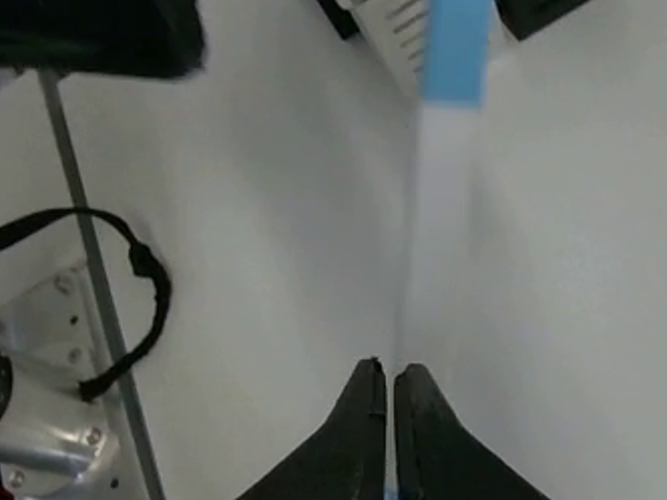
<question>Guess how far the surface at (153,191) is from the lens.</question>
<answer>57.4 centimeters</answer>
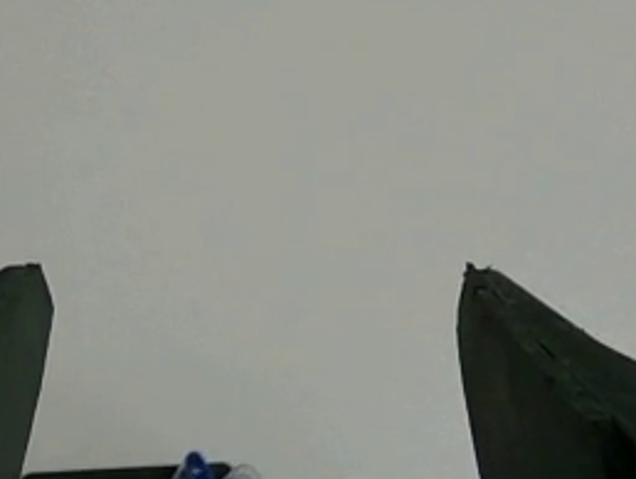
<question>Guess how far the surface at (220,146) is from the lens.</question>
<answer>48.8 centimeters</answer>
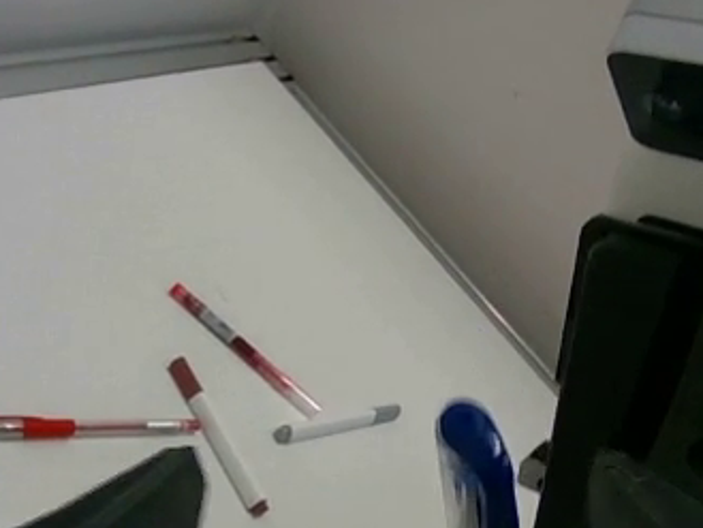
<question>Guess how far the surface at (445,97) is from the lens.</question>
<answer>91.5 centimeters</answer>
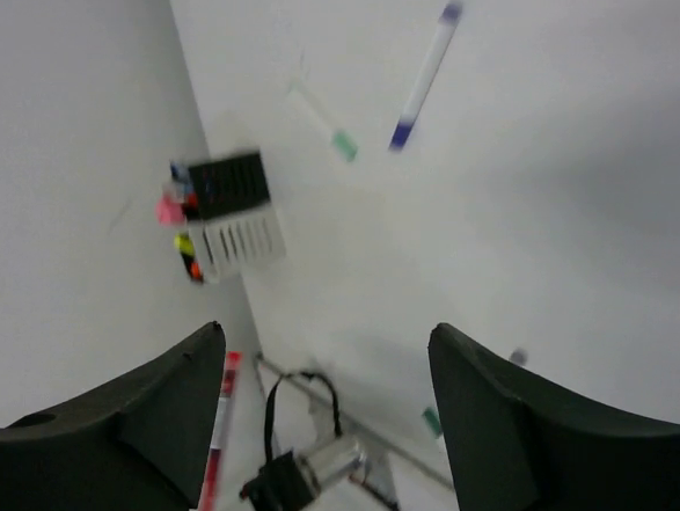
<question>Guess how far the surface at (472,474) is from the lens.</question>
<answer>10.4 centimeters</answer>
